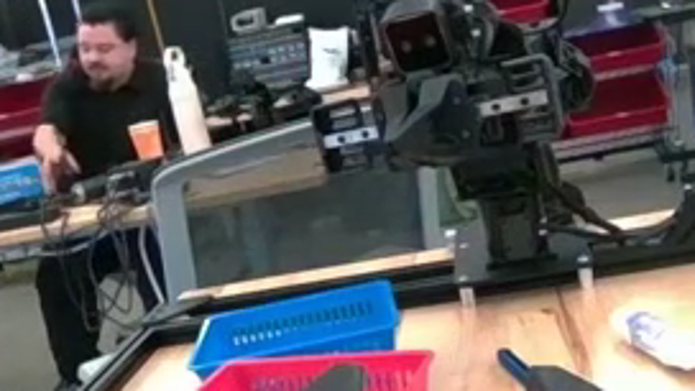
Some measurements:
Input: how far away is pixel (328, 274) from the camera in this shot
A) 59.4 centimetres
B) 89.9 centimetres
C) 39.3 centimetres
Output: B) 89.9 centimetres
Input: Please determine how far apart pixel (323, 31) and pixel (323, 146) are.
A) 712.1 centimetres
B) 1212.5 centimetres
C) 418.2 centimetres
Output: C) 418.2 centimetres
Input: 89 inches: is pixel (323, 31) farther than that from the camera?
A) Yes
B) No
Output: A) Yes
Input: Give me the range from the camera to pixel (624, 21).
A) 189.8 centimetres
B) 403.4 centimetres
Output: B) 403.4 centimetres
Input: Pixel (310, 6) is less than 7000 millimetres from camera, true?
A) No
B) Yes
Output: B) Yes
